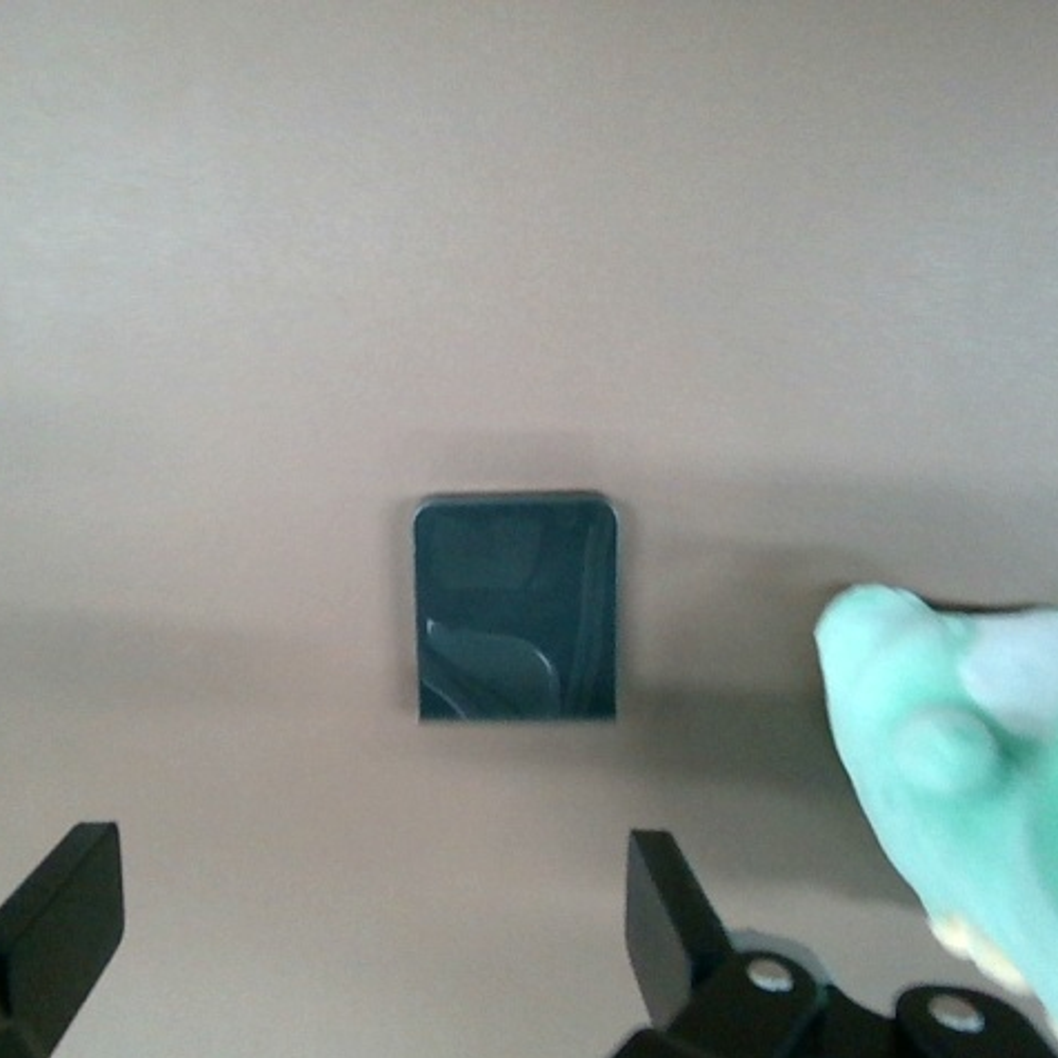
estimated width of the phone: 0.075 m.
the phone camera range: 0.317 m.
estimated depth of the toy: 0.211 m.
